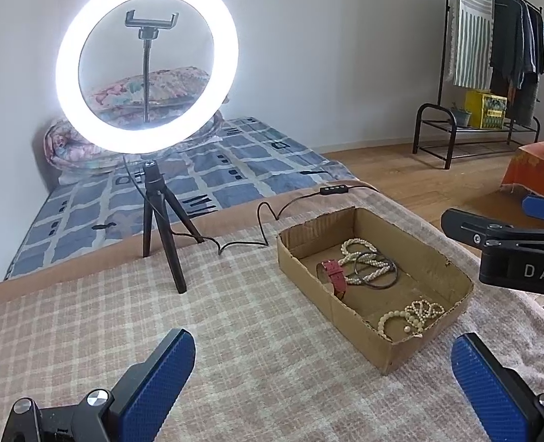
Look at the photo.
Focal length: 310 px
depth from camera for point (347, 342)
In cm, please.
36.0
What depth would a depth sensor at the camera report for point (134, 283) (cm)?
49.0
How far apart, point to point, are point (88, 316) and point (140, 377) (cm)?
44.7
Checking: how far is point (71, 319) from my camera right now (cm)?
41.7
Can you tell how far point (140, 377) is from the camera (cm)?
7.8
